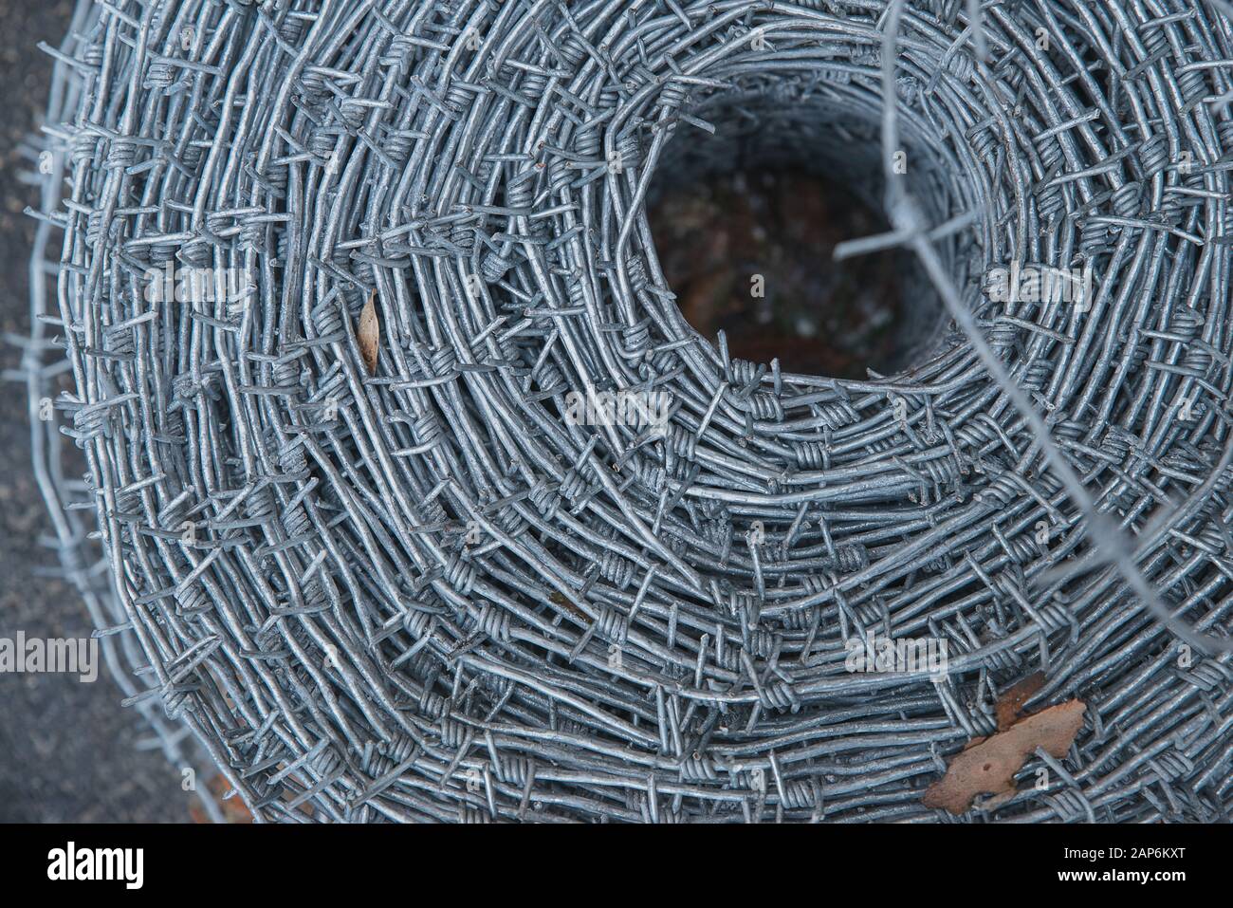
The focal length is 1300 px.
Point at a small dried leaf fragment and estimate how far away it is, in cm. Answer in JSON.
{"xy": [1005, 756], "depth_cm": 27.5}
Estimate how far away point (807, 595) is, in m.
0.279
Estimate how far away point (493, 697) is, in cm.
28.3
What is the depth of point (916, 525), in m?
0.280
